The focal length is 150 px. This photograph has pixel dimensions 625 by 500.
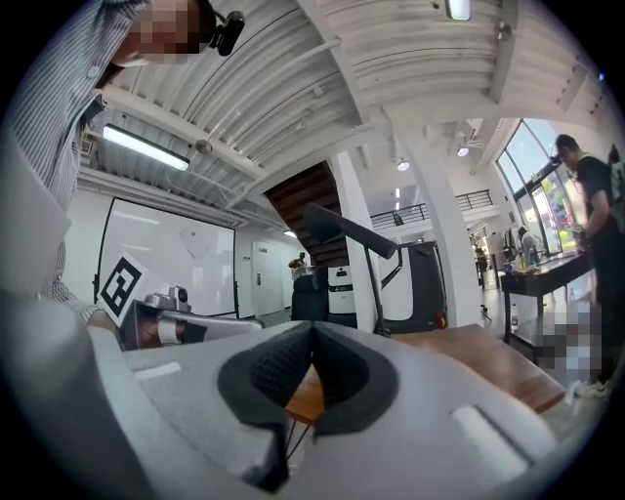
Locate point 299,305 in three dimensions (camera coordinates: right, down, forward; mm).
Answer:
(-140, 545, 1387)

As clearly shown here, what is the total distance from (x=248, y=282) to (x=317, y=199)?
2.59 metres

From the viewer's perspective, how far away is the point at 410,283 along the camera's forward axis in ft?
4.43

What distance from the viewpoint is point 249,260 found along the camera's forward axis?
3.63 m

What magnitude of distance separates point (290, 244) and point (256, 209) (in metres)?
2.02

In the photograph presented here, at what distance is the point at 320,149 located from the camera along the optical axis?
1.66m

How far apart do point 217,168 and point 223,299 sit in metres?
2.04

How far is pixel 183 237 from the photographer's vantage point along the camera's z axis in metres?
1.06

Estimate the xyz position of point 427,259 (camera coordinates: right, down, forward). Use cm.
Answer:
(116.8, 10.0, 129.6)

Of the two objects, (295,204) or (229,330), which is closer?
(229,330)

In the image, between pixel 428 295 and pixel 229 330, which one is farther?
pixel 428 295

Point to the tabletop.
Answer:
(488, 356)

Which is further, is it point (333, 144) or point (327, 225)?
point (333, 144)

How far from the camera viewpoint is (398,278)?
1.43 meters

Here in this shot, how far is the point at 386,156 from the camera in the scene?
507.1 centimetres

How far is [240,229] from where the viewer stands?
3.57m

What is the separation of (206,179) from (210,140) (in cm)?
90.6

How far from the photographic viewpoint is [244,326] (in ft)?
0.43
